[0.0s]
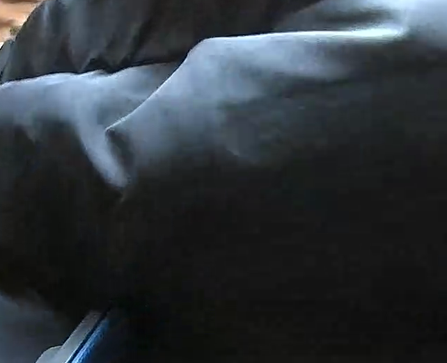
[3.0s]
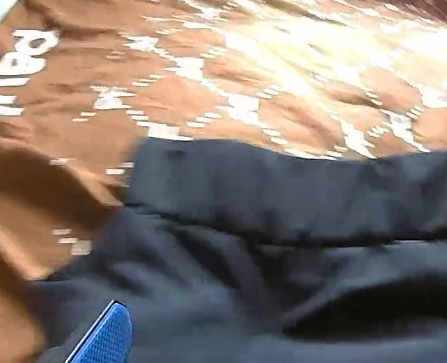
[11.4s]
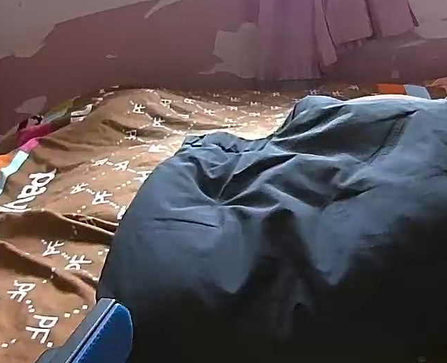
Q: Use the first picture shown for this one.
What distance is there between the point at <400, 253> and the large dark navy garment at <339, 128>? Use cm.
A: About 3.3 cm
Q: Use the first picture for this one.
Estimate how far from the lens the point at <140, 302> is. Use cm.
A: About 11.3 cm
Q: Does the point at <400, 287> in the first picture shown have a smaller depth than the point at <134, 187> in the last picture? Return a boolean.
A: True
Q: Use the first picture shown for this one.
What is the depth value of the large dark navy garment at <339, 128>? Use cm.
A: About 8.6 cm
